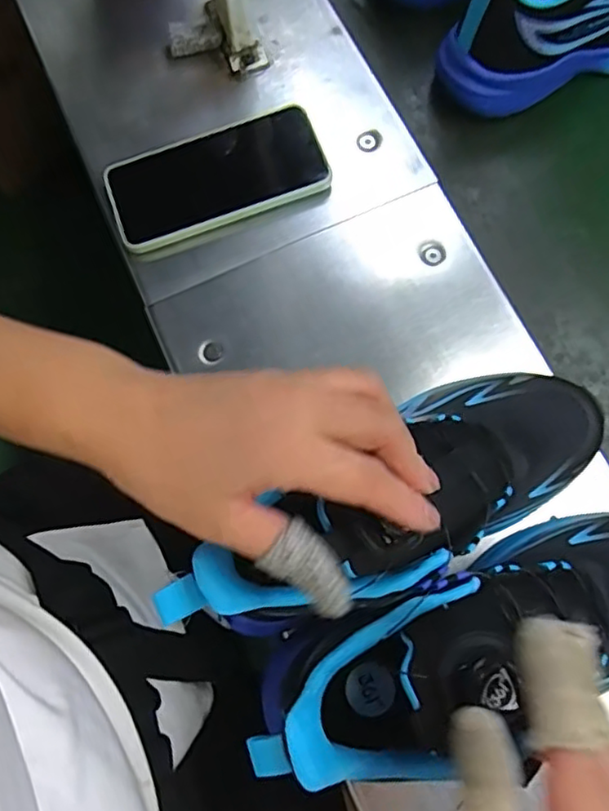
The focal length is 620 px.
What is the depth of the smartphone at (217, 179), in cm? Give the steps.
Edge pixels: (114, 214), (320, 146)
True size parallel to the image plane ≈ 16.5 cm
Apparent size = √((320 - 114)² + (214 - 146)²) = 217 px
Distance = focal length · true size / apparent size = 620 · 16.5 / 217 = 47.1 cm
